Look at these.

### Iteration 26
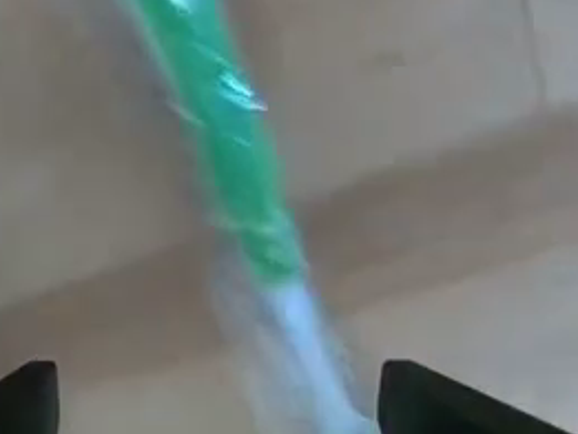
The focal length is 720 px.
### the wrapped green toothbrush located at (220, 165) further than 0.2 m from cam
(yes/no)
No

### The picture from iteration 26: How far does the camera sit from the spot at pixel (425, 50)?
0.118 m


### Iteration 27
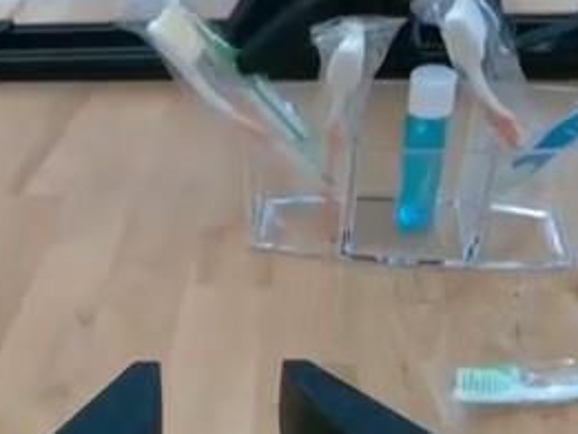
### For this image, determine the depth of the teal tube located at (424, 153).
0.411 m

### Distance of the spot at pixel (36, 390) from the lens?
0.345 m

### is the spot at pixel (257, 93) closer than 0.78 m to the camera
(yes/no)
Yes

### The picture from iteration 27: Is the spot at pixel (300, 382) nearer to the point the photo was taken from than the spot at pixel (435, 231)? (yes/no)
Yes

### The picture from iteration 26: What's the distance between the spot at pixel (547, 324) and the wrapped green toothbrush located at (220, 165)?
0.071 m


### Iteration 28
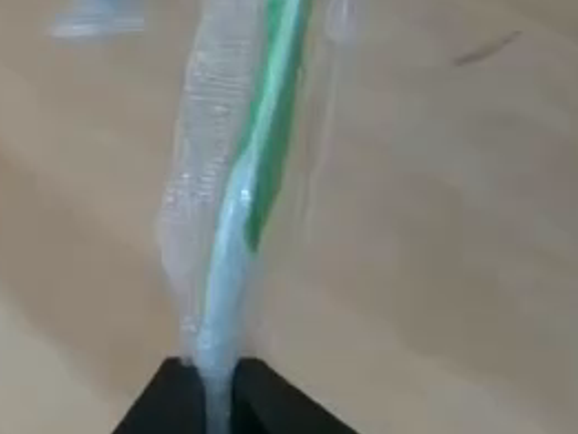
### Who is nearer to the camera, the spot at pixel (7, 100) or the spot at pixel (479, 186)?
The spot at pixel (479, 186)

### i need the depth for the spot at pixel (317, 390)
0.174 m


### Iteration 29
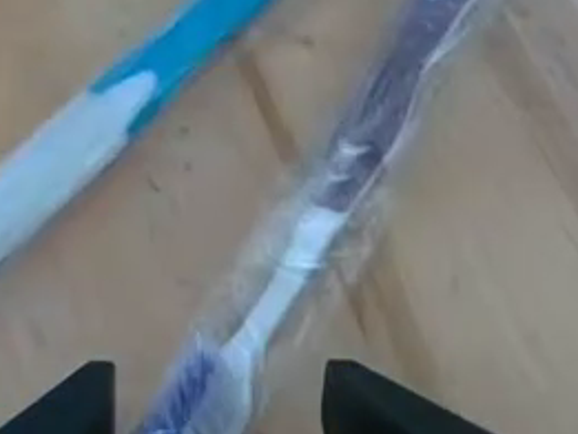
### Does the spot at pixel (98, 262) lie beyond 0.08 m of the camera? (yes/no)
Yes


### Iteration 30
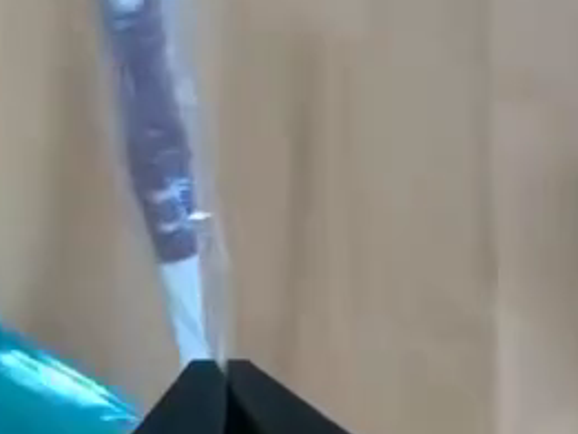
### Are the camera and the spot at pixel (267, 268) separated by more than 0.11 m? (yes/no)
Yes


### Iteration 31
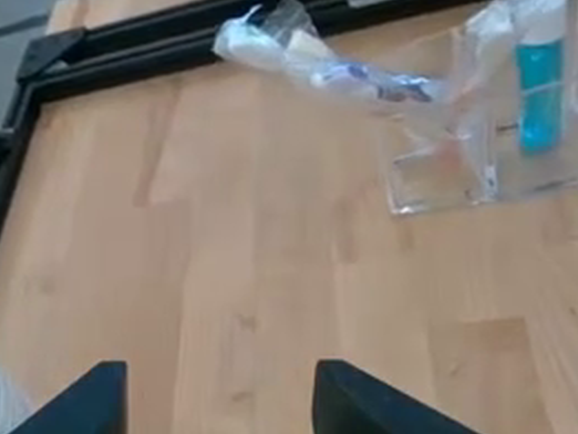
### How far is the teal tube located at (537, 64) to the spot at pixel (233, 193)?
0.199 m

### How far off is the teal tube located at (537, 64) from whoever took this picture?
0.409 m

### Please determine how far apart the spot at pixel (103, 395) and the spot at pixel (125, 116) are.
0.525 m

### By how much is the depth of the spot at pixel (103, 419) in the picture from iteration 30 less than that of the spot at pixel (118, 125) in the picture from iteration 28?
0.026 m

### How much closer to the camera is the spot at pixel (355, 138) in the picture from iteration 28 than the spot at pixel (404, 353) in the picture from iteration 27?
0.212 m

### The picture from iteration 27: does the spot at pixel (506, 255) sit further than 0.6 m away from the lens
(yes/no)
No

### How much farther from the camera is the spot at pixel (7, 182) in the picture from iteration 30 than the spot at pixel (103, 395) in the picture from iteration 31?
0.087 m

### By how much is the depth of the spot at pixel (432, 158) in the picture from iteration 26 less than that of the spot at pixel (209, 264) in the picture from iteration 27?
0.293 m

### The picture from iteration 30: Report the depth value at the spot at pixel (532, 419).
0.227 m

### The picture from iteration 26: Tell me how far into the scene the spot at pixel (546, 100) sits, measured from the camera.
0.124 m

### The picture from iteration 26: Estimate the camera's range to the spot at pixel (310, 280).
0.134 m

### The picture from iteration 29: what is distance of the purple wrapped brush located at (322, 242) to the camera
0.133 m

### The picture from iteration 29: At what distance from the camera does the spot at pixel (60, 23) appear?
0.149 m

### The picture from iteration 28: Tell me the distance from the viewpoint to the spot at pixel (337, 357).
0.170 m

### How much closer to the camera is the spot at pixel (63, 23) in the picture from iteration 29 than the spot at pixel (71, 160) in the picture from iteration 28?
0.043 m

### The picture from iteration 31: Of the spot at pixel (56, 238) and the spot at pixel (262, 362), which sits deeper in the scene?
The spot at pixel (56, 238)

